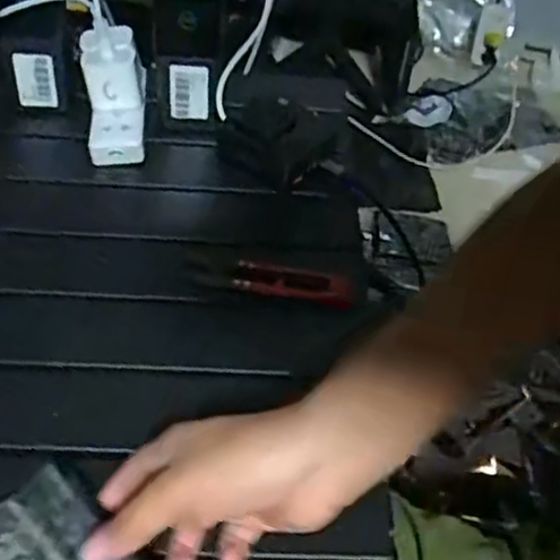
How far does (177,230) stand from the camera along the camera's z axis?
2.087 ft

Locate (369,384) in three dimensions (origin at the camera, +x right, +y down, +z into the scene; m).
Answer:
(0.039, 0.045, 0.323)

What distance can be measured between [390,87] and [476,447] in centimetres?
87.7

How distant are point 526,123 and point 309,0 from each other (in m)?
0.476

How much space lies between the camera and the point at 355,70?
4.670ft

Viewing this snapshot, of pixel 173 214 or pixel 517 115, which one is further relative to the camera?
pixel 517 115

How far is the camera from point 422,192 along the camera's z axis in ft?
4.168

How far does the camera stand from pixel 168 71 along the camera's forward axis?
598 mm

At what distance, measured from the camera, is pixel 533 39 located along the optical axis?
1.531m

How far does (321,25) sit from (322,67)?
0.086 m

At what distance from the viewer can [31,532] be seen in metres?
0.379

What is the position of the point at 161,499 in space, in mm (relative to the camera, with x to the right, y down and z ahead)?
(-52, 96, 329)

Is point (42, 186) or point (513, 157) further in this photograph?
point (513, 157)

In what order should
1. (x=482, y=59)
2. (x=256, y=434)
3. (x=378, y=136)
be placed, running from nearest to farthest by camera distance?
(x=256, y=434) → (x=378, y=136) → (x=482, y=59)

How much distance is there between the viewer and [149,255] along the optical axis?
54.9 centimetres

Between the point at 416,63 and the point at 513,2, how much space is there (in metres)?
0.230

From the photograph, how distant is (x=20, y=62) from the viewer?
0.596 meters

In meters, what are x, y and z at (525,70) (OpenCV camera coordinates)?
(0.500, -0.426, 1.481)

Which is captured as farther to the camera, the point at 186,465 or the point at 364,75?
the point at 364,75

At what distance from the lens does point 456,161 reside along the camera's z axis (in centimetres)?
132.7

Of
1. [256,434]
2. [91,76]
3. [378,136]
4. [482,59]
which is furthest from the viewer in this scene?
[482,59]

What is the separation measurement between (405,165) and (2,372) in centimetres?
95.4

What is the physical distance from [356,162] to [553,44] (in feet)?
1.992
